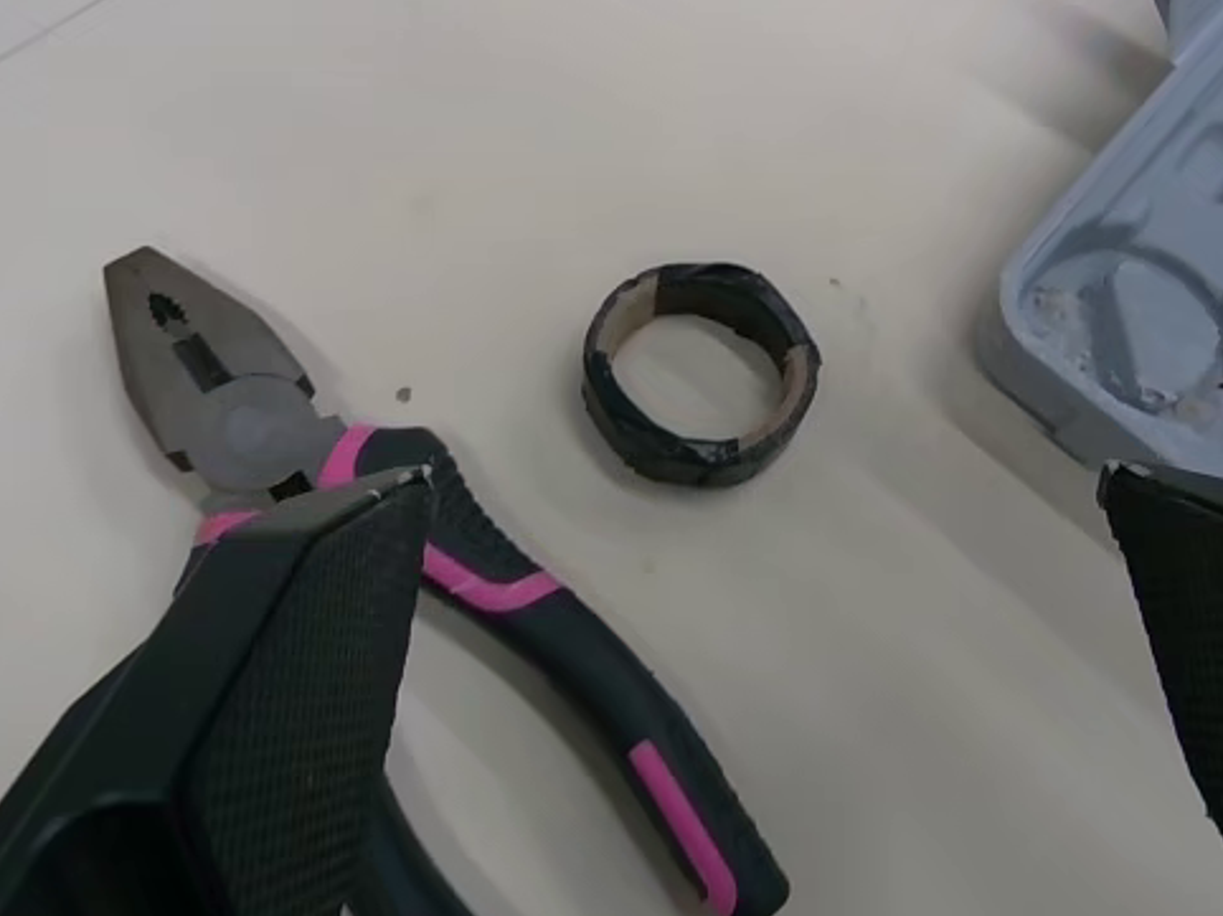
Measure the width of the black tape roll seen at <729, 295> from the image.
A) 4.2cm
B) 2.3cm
A)
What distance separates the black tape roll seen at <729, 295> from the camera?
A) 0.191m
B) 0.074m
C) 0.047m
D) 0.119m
A)
